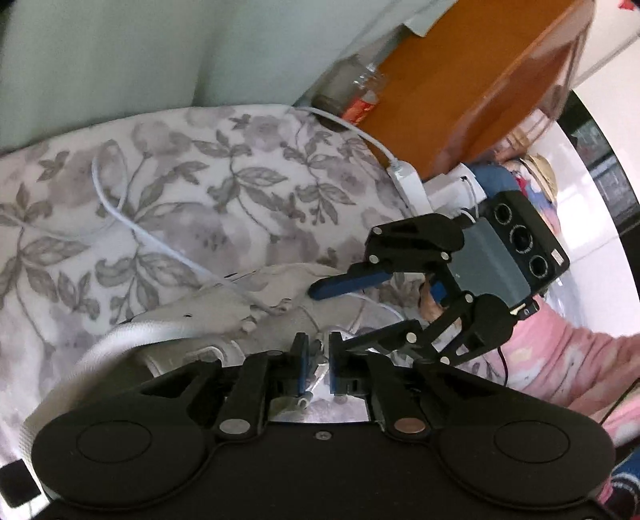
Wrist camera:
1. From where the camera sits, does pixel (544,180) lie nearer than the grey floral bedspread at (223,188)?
nope
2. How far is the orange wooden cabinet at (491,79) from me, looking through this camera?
29.2 cm
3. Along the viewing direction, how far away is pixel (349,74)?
35.0 cm
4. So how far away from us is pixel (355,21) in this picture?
24.1 cm
